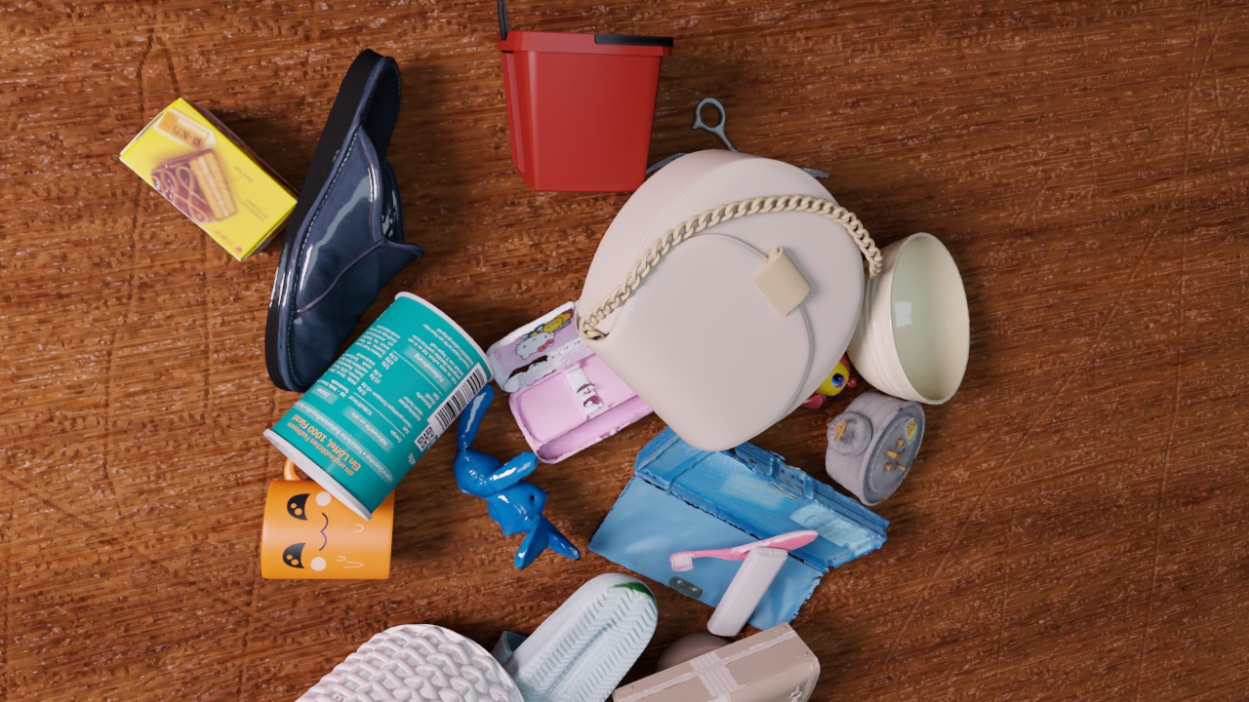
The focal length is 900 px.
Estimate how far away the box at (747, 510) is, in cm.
83.3
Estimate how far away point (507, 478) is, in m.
0.709
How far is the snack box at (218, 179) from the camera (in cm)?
66.2
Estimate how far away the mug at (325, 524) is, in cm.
72.9
